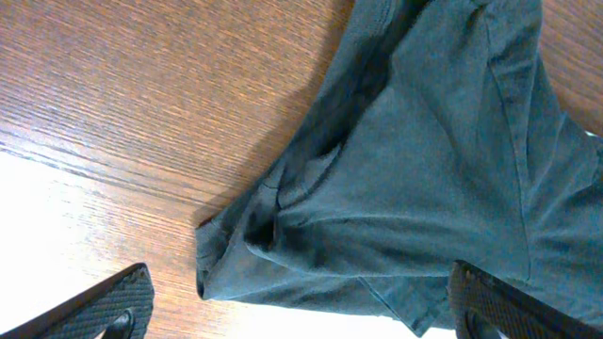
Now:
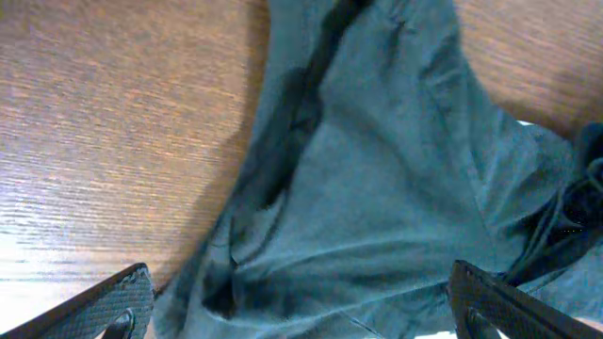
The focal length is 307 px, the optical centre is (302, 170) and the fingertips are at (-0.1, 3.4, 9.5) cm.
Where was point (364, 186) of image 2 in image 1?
[413, 158]
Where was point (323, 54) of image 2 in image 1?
[400, 25]
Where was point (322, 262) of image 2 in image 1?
[357, 225]
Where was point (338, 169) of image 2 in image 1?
[393, 136]
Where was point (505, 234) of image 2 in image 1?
[545, 245]
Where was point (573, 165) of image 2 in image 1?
out of view
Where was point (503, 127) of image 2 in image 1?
[564, 131]
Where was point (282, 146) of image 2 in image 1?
[342, 107]
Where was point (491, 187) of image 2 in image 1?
[540, 191]
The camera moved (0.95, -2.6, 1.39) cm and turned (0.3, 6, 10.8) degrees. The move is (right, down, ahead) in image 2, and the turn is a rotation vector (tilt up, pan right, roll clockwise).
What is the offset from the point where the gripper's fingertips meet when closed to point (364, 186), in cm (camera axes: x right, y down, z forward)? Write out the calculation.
Match in image 1: (413, 158)
Lens distortion: small
With the camera's turn undone = (413, 158) rotated by (-0.3, -6, -10.8) degrees = (374, 143)
Shift in y = 143 - 186 = -43 px
Pixels from centre = 143 - 170 = -27 px
Depth = (focal length * move down - pixels from centre * move ahead) / shift = (307 * (-2.6) - (-27) * 1.39) / (-43) = (-798.2 - (-37.53)) / (-43) = -760.67 / (-43) = 17.7 cm
Right of the camera = (x - centre x) * depth / focal length = (364 - 302) * 17.7 / 307 = 3.6 cm
Down from the camera = (y - centre y) * depth / focal length = (186 - 170) * 17.7 / 307 = 0.9 cm
Offset = (right, down, depth) - fingertips = (3.6, 0.9, 17.7) - (-0.1, 3.4, 9.5) = (3.7, -2.5, 8.2) cm
Between the fingers? no
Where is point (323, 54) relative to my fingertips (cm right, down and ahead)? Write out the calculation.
Match in image 1: (400, 25)
Lens distortion: small
With the camera's turn undone = (400, 25) rotated by (-0.3, -6, -10.8) degrees = (338, 18)
Shift in y = 18 - 54 = -36 px
Pixels from centre = 18 - 170 = -152 px
Depth = (focal length * move down - pixels from centre * move ahead) / shift = (307 * (-2.6) - (-152) * 1.39) / (-36) = (-798.2 - (-211.28)) / (-36) = -586.92 / (-36) = 16.3 cm
Right of the camera = (x - centre x) * depth / focal length = (323 - 302) * 16.3 / 307 = 1.1 cm
Down from the camera = (y - centre y) * depth / focal length = (54 - 170) * 16.3 / 307 = -6.2 cm
Offset = (right, down, depth) - fingertips = (1.1, -6.2, 16.3) - (-0.1, 3.4, 9.5) = (1.2, -9.6, 6.8) cm
Between the fingers? no
